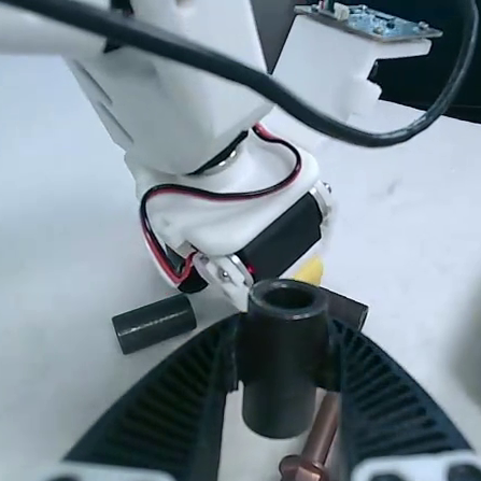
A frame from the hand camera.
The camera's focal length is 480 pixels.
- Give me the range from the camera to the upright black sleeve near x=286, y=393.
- about 111 millimetres
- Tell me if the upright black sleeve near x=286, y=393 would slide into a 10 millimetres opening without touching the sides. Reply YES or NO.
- NO
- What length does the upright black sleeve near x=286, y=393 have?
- about 39 millimetres
